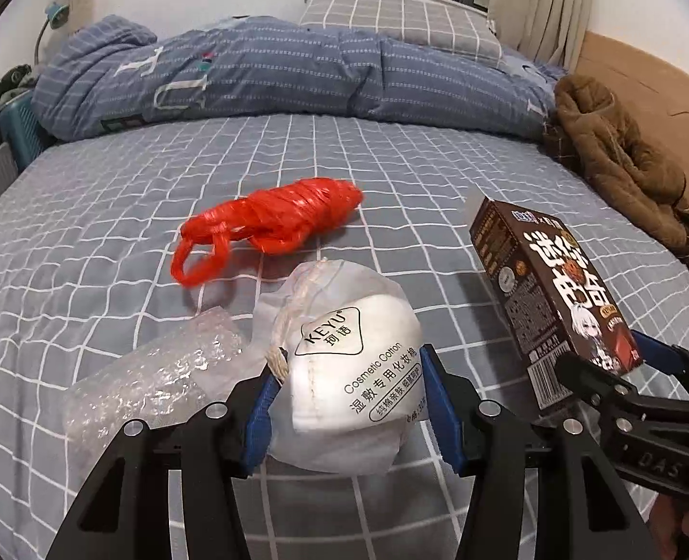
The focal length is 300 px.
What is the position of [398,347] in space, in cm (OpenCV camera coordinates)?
(1.9, 2.4, 10.1)

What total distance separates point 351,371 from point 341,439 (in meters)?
0.02

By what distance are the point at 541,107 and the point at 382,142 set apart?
59.5 centimetres

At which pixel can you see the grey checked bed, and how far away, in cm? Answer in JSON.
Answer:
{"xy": [114, 218], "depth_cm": 27.8}

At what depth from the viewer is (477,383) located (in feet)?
0.60

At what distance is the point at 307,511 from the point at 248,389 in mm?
93

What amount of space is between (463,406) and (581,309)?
0.13 metres

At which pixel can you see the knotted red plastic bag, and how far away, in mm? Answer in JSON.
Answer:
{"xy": [273, 216], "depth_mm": 208}

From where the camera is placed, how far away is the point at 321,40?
49.0 cm

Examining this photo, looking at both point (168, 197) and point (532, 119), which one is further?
point (532, 119)

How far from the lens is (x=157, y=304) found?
0.660ft

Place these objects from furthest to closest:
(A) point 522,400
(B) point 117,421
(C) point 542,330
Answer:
(A) point 522,400, (C) point 542,330, (B) point 117,421

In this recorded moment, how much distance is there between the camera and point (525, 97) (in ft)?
2.01

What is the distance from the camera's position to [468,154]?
53.4cm

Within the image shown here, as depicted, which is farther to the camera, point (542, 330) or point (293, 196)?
point (293, 196)

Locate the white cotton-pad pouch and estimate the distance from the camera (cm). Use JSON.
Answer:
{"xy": [350, 377], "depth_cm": 8.9}

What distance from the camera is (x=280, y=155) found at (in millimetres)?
427

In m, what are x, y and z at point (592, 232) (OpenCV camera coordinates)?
(0.407, -0.080, 0.354)

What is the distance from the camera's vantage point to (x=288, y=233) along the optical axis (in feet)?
0.70

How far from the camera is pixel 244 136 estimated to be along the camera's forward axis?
488 millimetres
